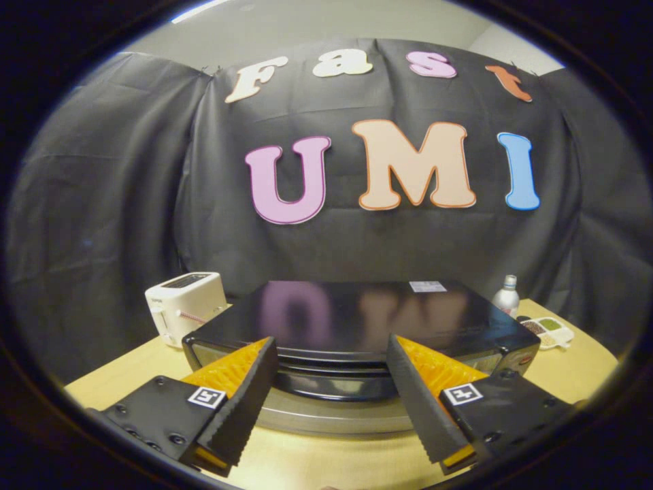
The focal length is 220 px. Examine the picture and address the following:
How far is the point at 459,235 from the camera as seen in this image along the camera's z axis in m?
0.562

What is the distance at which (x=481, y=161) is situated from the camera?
507 millimetres

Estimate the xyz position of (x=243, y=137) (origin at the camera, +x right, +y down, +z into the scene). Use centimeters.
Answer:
(-29.5, -43.2, 65.8)

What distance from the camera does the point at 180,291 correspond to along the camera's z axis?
36.6 centimetres

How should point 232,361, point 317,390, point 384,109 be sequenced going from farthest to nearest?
1. point 384,109
2. point 317,390
3. point 232,361

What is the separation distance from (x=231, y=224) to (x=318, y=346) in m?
0.653

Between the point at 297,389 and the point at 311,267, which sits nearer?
the point at 297,389

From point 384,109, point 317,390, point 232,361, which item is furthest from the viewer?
point 384,109

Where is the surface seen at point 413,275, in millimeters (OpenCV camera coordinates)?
(249, 99, 602)

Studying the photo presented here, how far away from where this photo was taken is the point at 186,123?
671 mm

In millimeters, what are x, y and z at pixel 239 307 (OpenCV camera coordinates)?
(-105, 84, 242)

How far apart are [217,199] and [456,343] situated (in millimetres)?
796

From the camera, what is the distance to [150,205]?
0.606 metres

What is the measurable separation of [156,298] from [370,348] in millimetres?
429

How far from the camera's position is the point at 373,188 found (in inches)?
23.20

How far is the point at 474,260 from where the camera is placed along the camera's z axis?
561 mm

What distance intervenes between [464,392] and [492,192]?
0.693 m

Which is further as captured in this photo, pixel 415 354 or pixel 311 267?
pixel 311 267

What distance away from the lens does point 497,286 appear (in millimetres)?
555

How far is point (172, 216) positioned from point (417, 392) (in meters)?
0.931

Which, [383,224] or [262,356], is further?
[383,224]

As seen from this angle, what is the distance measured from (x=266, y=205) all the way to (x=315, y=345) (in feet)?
1.910

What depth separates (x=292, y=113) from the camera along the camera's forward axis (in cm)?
60.4
